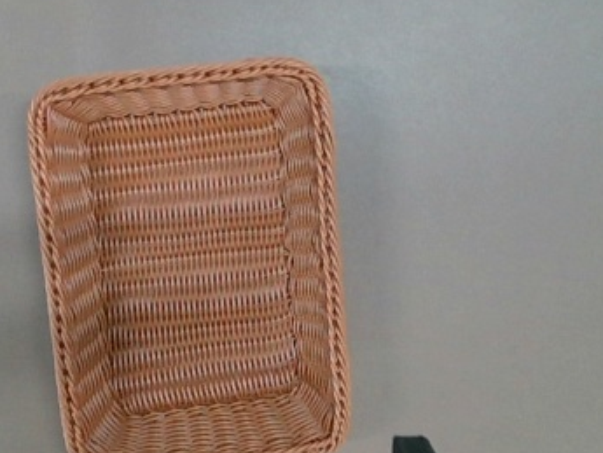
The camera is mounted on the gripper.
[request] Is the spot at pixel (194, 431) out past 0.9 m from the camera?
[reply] Nope.
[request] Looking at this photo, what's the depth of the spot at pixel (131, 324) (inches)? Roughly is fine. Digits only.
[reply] 24
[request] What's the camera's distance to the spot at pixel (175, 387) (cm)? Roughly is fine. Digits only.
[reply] 63
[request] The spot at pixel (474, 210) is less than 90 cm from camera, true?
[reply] Yep.
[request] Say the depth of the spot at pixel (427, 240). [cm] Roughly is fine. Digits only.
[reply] 63
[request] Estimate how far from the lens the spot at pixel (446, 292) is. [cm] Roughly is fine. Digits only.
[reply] 64
